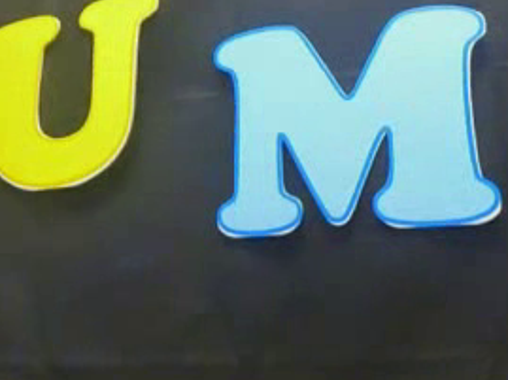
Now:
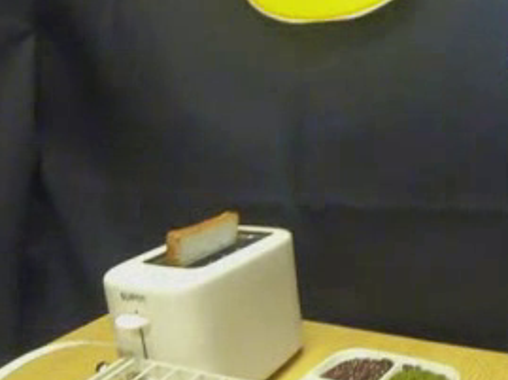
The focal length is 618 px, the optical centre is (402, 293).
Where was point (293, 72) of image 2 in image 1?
[33, 238]
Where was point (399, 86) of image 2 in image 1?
[118, 245]
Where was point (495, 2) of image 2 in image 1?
[202, 158]
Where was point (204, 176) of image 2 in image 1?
out of view
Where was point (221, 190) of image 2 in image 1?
out of view
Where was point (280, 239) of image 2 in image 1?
out of view
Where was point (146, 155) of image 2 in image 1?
out of view
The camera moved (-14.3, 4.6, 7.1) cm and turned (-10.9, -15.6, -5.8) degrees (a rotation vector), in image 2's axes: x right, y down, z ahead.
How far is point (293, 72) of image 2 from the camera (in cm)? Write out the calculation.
Match in image 1: (33, 238)
Lens distortion: too large to triangulate
Depth by eye ≈ 77.2 cm
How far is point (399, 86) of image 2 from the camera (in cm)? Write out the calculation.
Match in image 1: (118, 245)
Lens distortion: too large to triangulate
Depth by eye ≈ 73.2 cm
